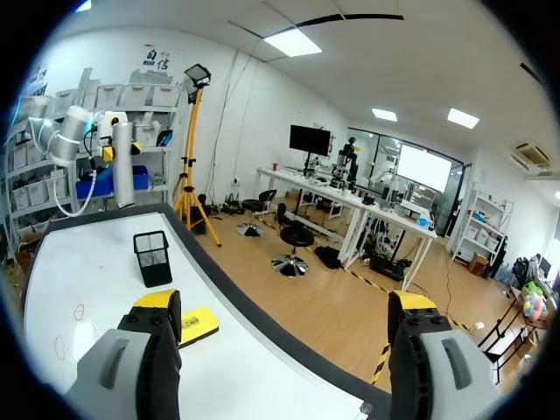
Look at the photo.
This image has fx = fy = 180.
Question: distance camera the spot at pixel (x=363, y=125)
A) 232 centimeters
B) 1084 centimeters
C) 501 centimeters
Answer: C)

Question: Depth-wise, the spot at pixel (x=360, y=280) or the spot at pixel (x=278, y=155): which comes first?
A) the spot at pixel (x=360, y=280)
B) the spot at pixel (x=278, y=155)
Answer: A)

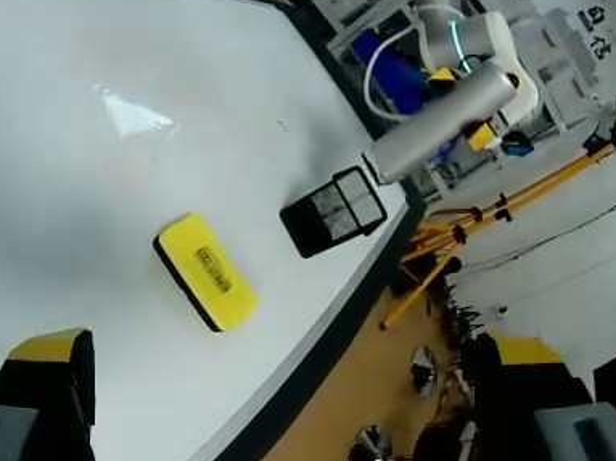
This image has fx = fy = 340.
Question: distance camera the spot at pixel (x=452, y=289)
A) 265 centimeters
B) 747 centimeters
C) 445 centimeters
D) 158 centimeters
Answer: A)

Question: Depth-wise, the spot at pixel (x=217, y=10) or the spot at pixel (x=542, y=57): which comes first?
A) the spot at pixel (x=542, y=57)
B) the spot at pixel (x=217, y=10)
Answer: B)

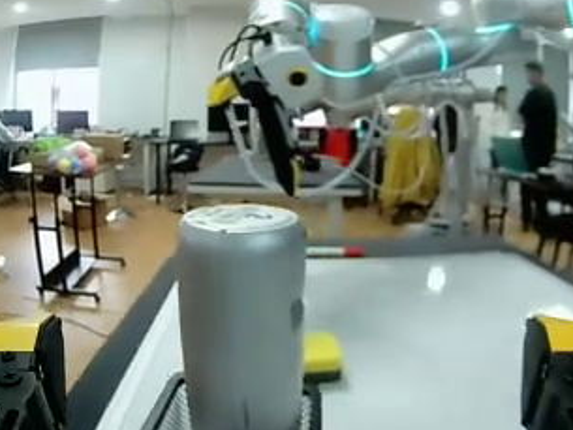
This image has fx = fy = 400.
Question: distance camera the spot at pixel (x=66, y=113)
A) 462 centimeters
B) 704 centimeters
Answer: A)

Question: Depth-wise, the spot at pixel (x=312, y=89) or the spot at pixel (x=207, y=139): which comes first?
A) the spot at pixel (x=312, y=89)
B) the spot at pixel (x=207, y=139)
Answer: A)

